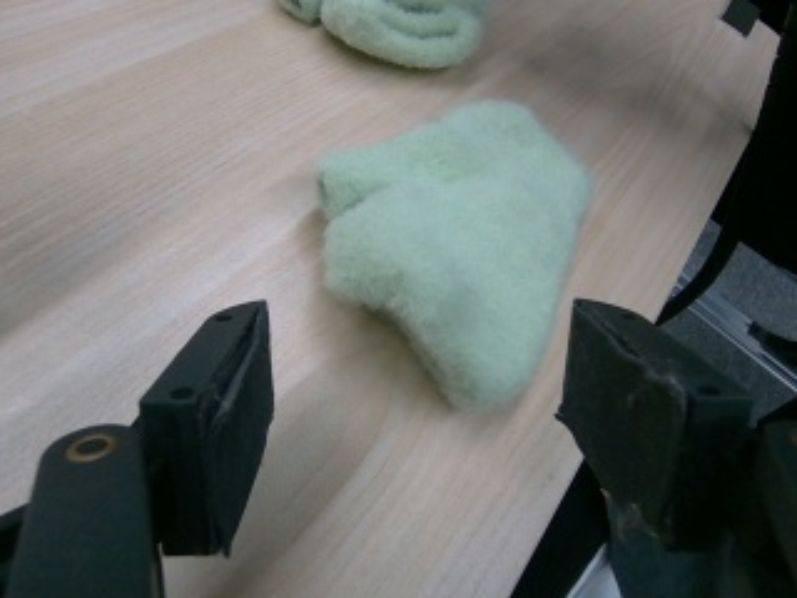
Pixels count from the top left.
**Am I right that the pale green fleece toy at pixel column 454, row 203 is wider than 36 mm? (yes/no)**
Yes

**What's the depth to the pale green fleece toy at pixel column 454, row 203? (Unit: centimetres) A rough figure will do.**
16

